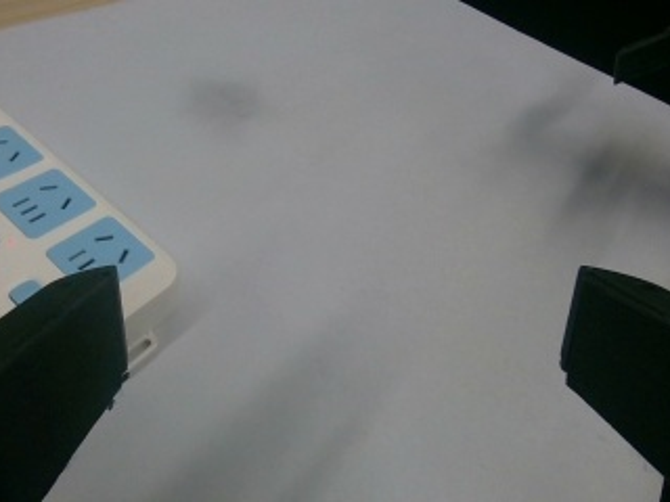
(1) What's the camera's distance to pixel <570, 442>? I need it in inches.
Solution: ~9.1 inches
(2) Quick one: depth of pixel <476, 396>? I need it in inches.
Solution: ~9.2 inches
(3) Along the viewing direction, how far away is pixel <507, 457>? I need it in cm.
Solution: ~21.9 centimetres
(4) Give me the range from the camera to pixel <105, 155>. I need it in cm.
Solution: ~27.1 centimetres
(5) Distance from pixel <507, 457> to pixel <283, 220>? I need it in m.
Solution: ~0.171 metres
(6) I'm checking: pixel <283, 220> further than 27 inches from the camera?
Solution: nope
